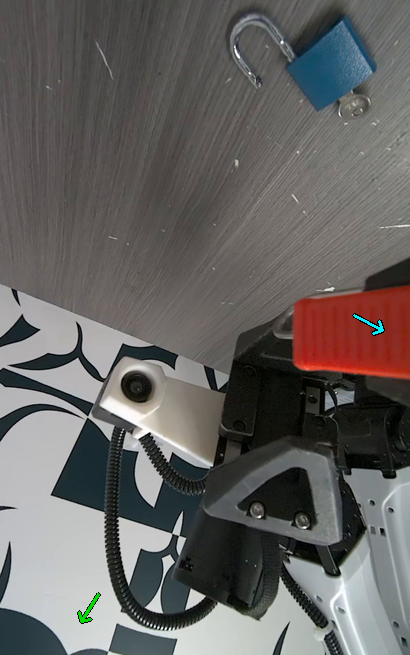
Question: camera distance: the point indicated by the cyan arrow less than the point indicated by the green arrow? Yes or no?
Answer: Yes.

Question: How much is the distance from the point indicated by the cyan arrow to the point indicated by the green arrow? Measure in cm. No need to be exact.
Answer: Just about 64 cm.

